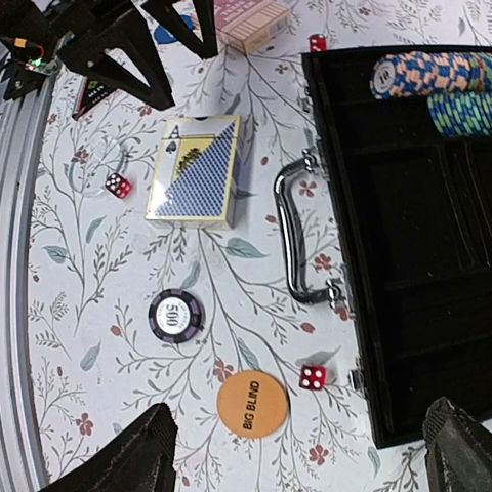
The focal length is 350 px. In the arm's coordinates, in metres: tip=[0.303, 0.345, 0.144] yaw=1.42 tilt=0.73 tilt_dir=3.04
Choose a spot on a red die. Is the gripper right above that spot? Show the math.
Red die: pixel (313, 374)
Going straight down, the gripper lands at: (309, 380)
Gap right in the image ~ 0.002 m
Gap up in the image ~ 0.004 m
Image right, in the arm's axes = (cos(yaw), sin(yaw)) = (cos(1.42), sin(1.42)) = (0.150, 0.989)
Image up, in the arm's axes = (-sin(yaw), cos(yaw)) = (-0.989, 0.150)
Move = gap right * image right + gap up * image up = 0.002 * (0.150, 0.989) + 0.004 * (-0.989, 0.150) = (-0.004, 0.003) m
Goal = tip + move = (0.303, 0.345) + (-0.004, 0.003) = (0.299, 0.348) m
Length of the move = sqrt((-0.004)**2 + 0.003**2) = 0.005 m
Lined up (within 0.02 m)? 0.005 < 0.02, so yes
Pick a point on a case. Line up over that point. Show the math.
Case: pixel (445, 220)
Going straight down, the gripper lands at: (309, 380)
Gap right in the image ~ 0.103 m
Gap up in the image ~ 0.107 m
Image right, in the arm's axes = (cos(yaw), sin(yaw)) = (cos(1.42), sin(1.42)) = (0.150, 0.989)
Image up, in the arm's axes = (-sin(yaw), cos(yaw)) = (-0.989, 0.150)
Move = gap right * image right + gap up * image up = 0.103 * (0.150, 0.989) + 0.107 * (-0.989, 0.150) = (-0.090, 0.118) m
Goal = tip + move = (0.303, 0.345) + (-0.090, 0.118) = (0.213, 0.463) m
Length of the move = sqrt((-0.090)**2 + 0.118**2) = 0.148 m
Lined up already (within 0.02 m)? 0.148 >= 0.02, so no
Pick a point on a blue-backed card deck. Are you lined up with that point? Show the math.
Blue-backed card deck: pixel (193, 189)
Going straight down, the gripper lands at: (309, 380)
Gap right in the image ~ -0.080 m
Gap up in the image ~ 0.134 m
Image right, in the arm's axes = (cos(yaw), sin(yaw)) = (cos(1.42), sin(1.42)) = (0.150, 0.989)
Image up, in the arm's axes = (-sin(yaw), cos(yaw)) = (-0.989, 0.150)
Move = gap right * image right + gap up * image up = -0.080 * (0.150, 0.989) + 0.134 * (-0.989, 0.150) = (-0.145, -0.059) m
Goal = tip + move = (0.303, 0.345) + (-0.145, -0.059) = (0.158, 0.286) m
Length of the move = sqrt((-0.145)**2 + (-0.059)**2) = 0.157 m
Lined up (within 0.02 m)? 0.157 >= 0.02, so no
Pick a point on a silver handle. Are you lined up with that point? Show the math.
Silver handle: pixel (288, 219)
Going straight down, the gripper lands at: (309, 380)
Gap right in the image ~ -0.012 m
Gap up in the image ~ 0.110 m
Image right, in the arm's axes = (cos(yaw), sin(yaw)) = (cos(1.42), sin(1.42)) = (0.150, 0.989)
Image up, in the arm's axes = (-sin(yaw), cos(yaw)) = (-0.989, 0.150)
Move = gap right * image right + gap up * image up = -0.012 * (0.150, 0.989) + 0.110 * (-0.989, 0.150) = (-0.111, 0.005) m
Goal = tip + move = (0.303, 0.345) + (-0.111, 0.005) = (0.192, 0.350) m
Length of the move = sqrt((-0.111)**2 + 0.005**2) = 0.111 m
Lined up (within 0.02 m)? 0.111 >= 0.02, so no
